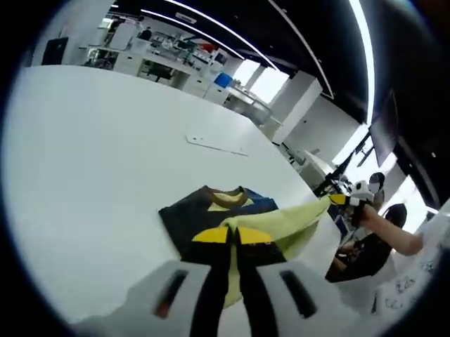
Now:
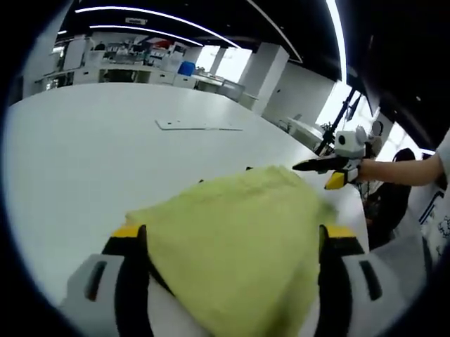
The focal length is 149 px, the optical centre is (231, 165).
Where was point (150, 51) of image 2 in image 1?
[193, 51]
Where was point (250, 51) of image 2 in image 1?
[287, 76]
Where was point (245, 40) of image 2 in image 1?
[284, 64]
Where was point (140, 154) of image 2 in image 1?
[173, 158]
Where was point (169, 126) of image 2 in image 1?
[194, 141]
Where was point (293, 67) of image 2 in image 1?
[324, 101]
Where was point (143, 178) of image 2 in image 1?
[173, 175]
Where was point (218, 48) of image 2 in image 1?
[258, 65]
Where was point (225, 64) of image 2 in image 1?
[260, 83]
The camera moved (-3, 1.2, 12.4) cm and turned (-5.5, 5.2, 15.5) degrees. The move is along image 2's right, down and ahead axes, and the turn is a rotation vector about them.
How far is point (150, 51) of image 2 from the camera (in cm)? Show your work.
In image 1: (193, 51)
Lens distortion: too large to triangulate
Depth by eye ≈ 371.9 cm
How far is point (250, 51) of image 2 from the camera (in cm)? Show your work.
In image 1: (287, 76)
Lens distortion: too large to triangulate
Depth by eye ≈ 447.9 cm
